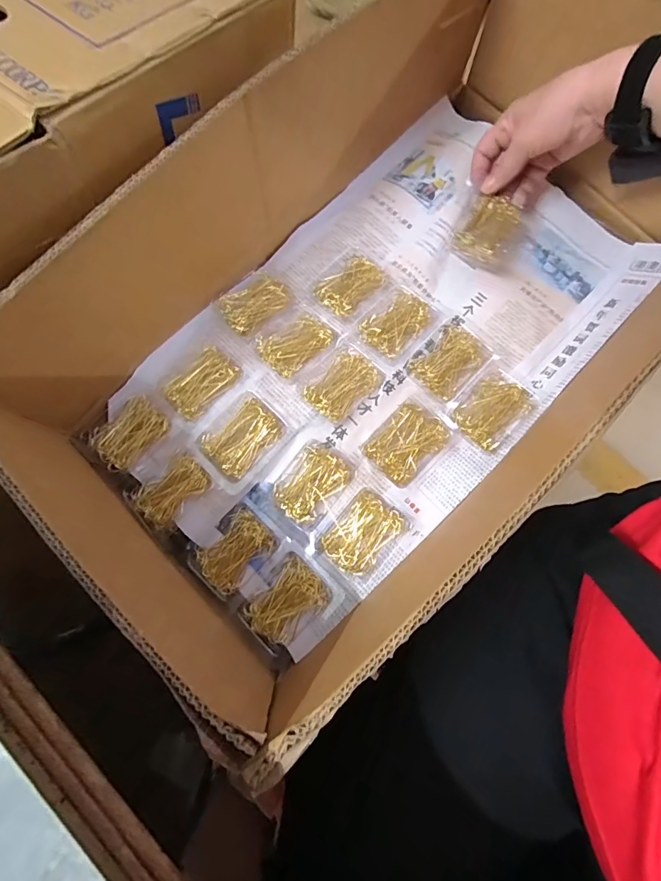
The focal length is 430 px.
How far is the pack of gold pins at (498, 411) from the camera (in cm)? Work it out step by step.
Edge pixels: (517, 383), (465, 437)
True span: about 7.2 cm
Apparent span = sqrt((517 - 465)^2 + (437 - 383)^2) = 75 px
Distance = focal length * true span / apparent span = 430 * 7.2 / 75 = 41.3 cm
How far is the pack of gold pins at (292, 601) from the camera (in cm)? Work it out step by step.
Edge pixels: (315, 572), (257, 637)
True span: about 7.9 cm
Apparent span = sqrt((315 - 257)^2 + (637 - 572)^2) = 87 px
Distance = focal length * true span / apparent span = 430 * 7.9 / 87 = 39.0 cm
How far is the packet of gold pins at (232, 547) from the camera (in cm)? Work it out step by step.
Edge pixels: (263, 522), (204, 582)
True span: about 7.9 cm
Apparent span = sqrt((263 - 204)^2 + (582 - 522)^2) = 84 px
Distance = focal length * true span / apparent span = 430 * 7.9 / 84 = 40.4 cm
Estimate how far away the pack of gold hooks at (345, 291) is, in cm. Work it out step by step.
Edge pixels: (325, 308), (373, 261)
True span: about 7.1 cm
Apparent span = sqrt((373 - 325)^2 + (308 - 261)^2) = 67 px
Distance = focal length * true span / apparent span = 430 * 7.1 / 67 = 45.6 cm
